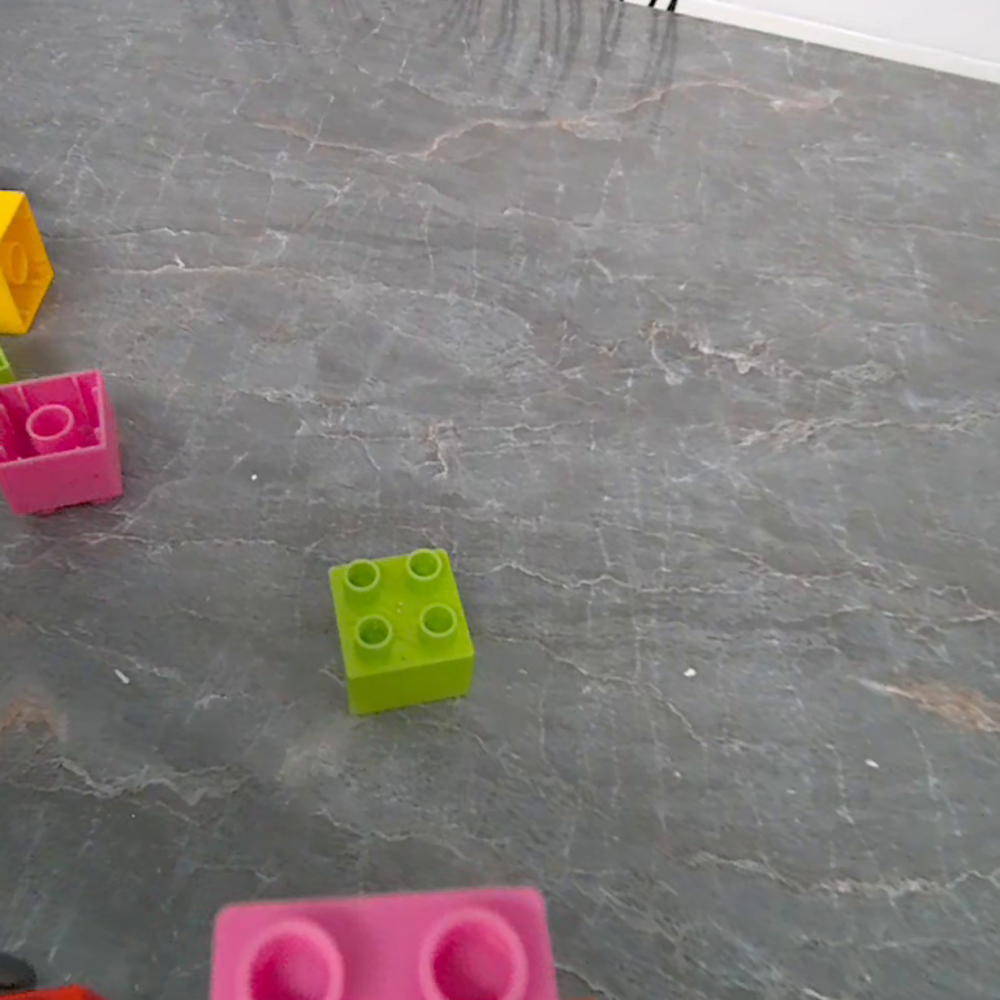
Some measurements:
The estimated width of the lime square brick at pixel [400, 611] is 3.1 cm.
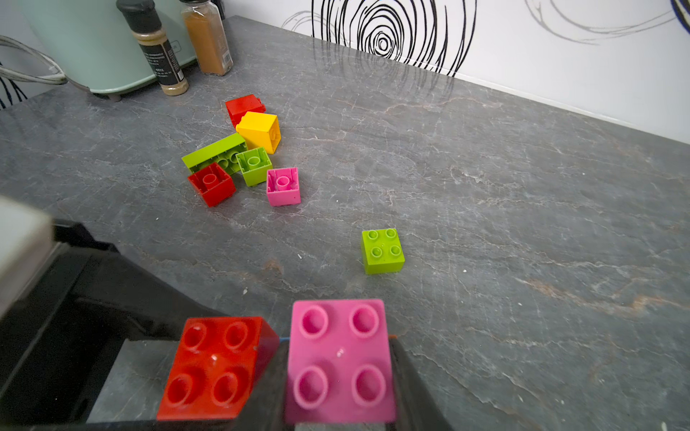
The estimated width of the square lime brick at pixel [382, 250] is 3.3 cm.
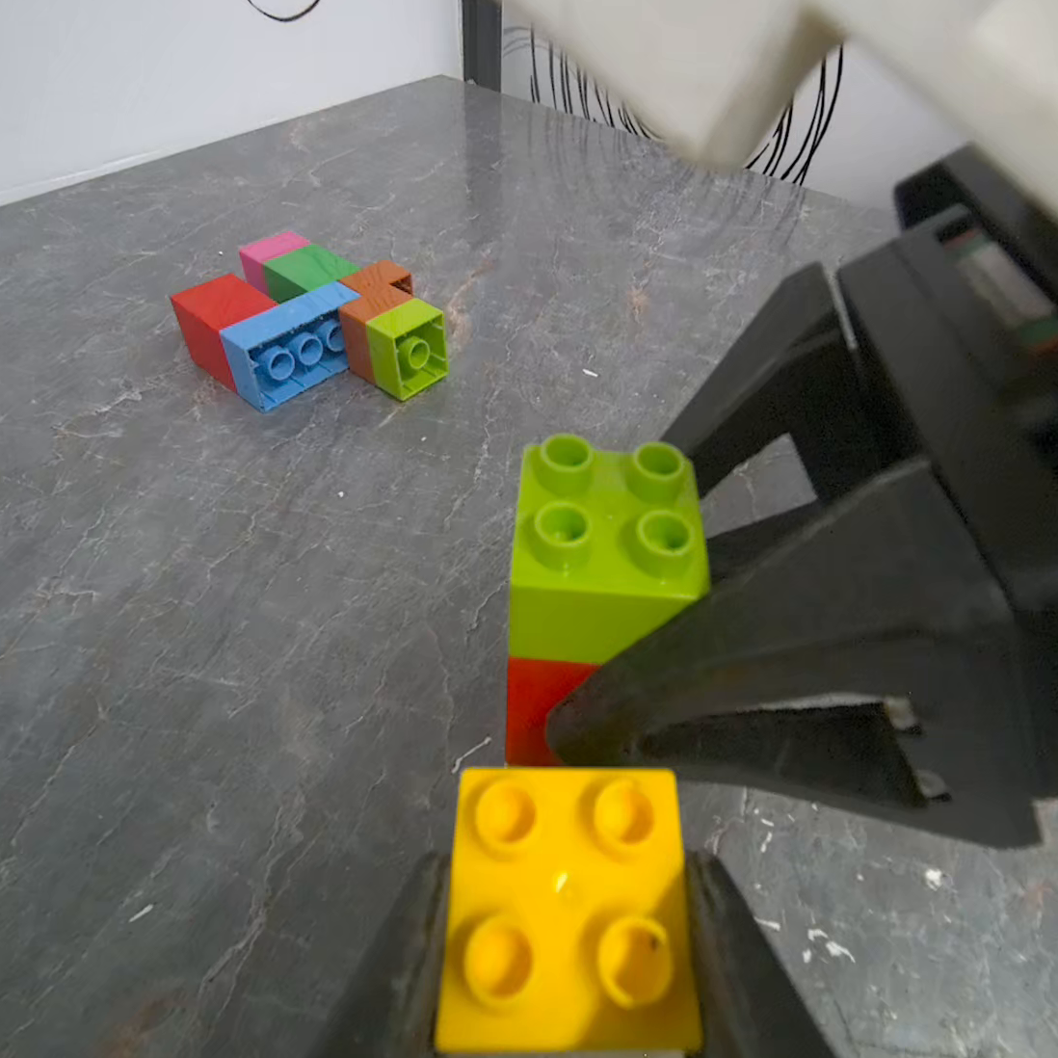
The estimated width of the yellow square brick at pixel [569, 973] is 3.1 cm.
